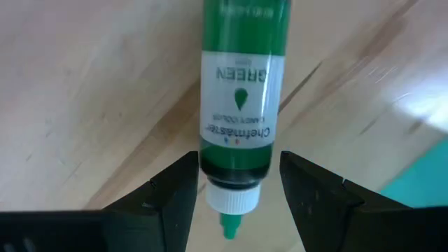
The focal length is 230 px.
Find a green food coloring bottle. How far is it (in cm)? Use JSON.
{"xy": [238, 91], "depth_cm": 8.5}
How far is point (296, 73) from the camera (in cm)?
12.1
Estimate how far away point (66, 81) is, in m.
0.101
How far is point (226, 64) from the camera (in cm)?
8.3
